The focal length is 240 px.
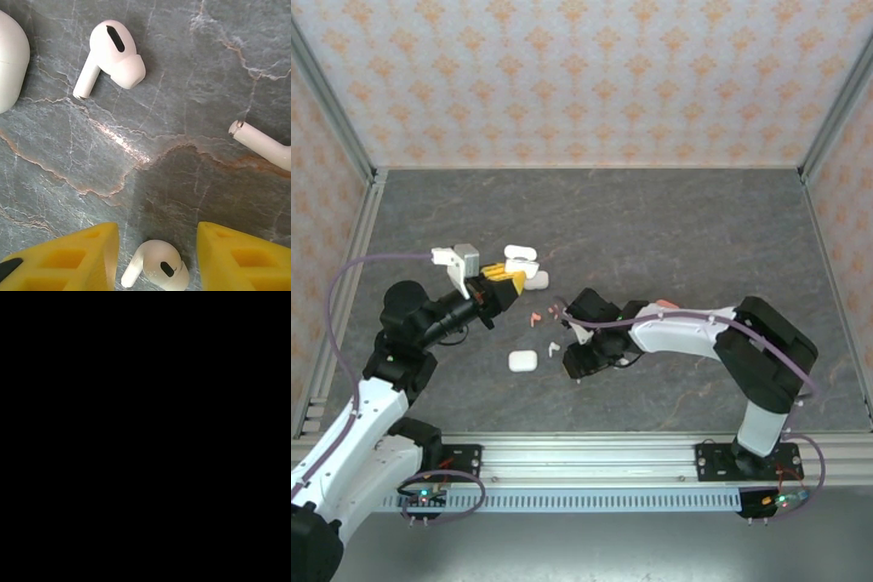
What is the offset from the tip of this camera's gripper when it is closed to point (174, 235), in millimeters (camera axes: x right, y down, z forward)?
(7, 3, 3)

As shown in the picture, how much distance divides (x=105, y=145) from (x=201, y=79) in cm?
4.7

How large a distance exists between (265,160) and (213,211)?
27 mm

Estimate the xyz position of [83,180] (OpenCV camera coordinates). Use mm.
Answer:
(-28, 16, 109)

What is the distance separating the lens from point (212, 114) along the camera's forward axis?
0.265 ft

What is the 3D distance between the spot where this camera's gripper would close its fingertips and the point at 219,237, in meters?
0.027

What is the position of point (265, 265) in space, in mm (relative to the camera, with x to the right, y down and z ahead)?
(35, 35, 66)

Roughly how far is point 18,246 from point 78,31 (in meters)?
0.122

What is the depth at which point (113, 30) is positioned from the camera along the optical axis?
7.7 cm

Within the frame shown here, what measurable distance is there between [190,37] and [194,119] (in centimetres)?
2.8

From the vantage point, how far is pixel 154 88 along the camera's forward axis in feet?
0.286

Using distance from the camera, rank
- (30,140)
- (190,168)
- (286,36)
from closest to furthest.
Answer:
(286,36) < (190,168) < (30,140)

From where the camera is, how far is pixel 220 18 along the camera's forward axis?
74 millimetres

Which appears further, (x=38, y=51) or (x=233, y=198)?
(x=38, y=51)

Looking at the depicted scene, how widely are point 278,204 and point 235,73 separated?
0.152 ft

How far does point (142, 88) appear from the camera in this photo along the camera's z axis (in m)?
0.089

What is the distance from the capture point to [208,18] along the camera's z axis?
0.075 meters

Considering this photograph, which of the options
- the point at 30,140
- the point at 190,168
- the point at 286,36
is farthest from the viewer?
the point at 30,140

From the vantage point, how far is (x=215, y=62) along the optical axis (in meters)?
0.077

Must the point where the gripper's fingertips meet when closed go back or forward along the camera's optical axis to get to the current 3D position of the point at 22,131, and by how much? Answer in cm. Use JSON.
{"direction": "forward", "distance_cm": 2.5}

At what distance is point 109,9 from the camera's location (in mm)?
88

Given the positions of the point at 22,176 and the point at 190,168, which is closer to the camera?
the point at 190,168

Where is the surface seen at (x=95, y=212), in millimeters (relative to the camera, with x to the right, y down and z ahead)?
(-23, 30, 110)

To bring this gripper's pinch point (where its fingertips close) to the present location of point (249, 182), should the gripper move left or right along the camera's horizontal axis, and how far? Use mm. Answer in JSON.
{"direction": "right", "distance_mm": 31}

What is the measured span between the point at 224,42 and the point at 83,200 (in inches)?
3.46

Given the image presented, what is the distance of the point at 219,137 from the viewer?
0.081 m
